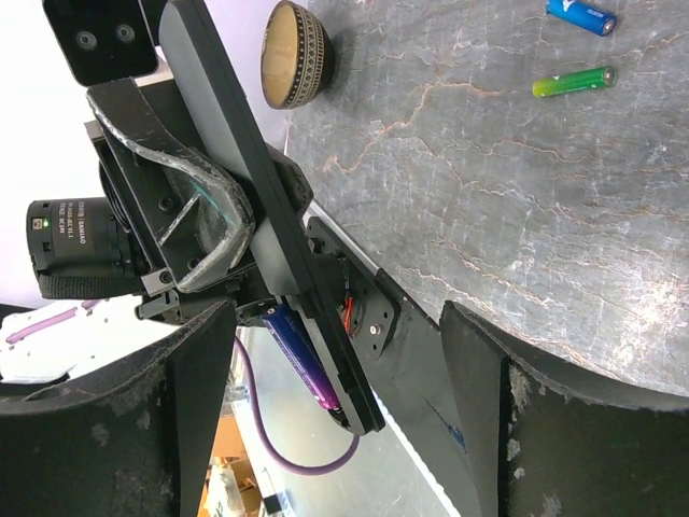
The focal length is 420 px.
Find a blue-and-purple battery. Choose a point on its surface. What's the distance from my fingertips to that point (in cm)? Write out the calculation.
Where the fingertips would meet: pixel (336, 310), depth ≈ 14.9 cm
Blue-and-purple battery: pixel (281, 320), depth ≈ 15.0 cm
Ahead = object depth - fingertip depth = 15.0 - 14.9 = 0.1 cm
Right of the fingertips ≈ -2.0 cm
Down from the fingertips ≈ 0.4 cm
Straight-line distance = √(ahead² + right² + down²) = √(0.1² + (-2.0)² + 0.4²) = 2.0 cm
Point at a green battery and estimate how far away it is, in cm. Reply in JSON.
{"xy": [599, 78], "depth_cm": 22.2}
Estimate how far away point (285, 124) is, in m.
0.619
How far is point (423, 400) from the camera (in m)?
0.370
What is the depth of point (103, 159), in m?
0.201
